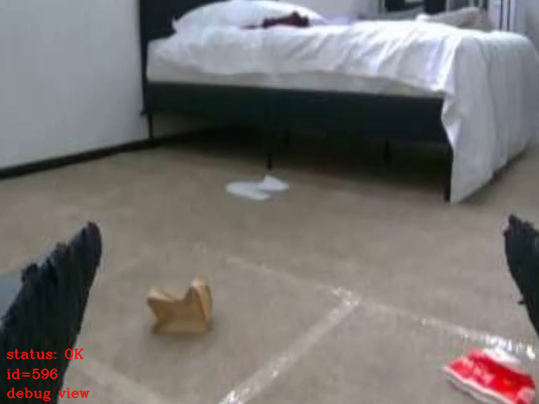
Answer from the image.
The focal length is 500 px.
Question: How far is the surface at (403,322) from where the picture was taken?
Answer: approximately 1.21 meters

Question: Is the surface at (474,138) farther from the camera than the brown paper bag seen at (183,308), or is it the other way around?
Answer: the surface at (474,138)

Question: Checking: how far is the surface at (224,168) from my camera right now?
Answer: approximately 2.75 meters

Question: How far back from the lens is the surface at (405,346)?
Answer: approximately 1.12 meters

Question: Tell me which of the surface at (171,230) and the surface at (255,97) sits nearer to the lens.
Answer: the surface at (171,230)

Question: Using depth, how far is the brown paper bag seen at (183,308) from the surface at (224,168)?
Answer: approximately 1.63 meters

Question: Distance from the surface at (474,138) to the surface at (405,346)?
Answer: approximately 1.16 meters

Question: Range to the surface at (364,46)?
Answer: approximately 2.31 meters

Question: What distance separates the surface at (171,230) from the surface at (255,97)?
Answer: approximately 1.05 meters

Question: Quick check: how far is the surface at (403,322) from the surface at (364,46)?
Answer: approximately 1.34 meters

